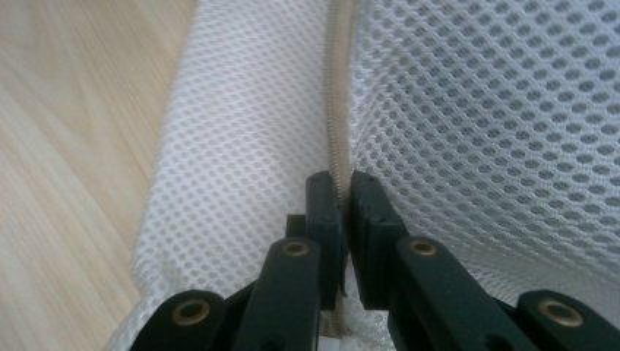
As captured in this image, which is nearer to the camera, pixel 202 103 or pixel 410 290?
pixel 410 290

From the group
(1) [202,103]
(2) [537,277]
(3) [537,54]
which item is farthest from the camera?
(1) [202,103]

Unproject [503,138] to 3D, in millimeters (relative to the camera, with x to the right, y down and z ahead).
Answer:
(57, -11, 93)

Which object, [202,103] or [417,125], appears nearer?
[417,125]

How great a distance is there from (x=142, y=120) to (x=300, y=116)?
2.76 inches

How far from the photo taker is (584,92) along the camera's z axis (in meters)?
0.08

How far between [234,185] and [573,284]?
0.13 meters

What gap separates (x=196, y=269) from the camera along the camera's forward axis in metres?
0.12

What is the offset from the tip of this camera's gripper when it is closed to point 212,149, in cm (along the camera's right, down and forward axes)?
(-4.7, -1.6, 1.2)

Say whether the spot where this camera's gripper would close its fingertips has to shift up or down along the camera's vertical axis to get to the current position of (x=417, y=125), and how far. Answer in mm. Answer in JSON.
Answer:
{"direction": "up", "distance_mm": 23}

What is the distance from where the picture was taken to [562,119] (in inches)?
3.41

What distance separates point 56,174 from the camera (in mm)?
132

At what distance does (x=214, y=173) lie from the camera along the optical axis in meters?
0.12

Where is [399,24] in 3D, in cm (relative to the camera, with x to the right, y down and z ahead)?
(2.7, -4.5, 9.4)

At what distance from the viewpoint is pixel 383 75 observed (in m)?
0.10

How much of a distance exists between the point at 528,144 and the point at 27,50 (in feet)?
0.66

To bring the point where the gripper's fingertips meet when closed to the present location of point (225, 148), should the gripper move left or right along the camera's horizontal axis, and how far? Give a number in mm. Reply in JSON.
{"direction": "left", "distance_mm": 42}

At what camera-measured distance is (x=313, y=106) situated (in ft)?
0.44

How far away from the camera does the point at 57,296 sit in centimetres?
12.5

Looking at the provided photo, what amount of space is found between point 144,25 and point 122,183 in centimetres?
7.5

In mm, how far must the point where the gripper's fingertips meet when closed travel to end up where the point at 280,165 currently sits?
29

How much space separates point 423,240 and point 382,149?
0.05 meters

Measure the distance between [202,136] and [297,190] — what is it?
0.140ft

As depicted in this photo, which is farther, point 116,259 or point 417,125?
point 116,259

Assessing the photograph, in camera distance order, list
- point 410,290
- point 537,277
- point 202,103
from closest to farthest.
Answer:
point 410,290 → point 537,277 → point 202,103

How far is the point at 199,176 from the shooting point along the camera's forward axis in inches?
4.80

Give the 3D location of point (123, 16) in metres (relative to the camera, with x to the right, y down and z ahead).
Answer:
(-0.087, -0.074, 0.147)
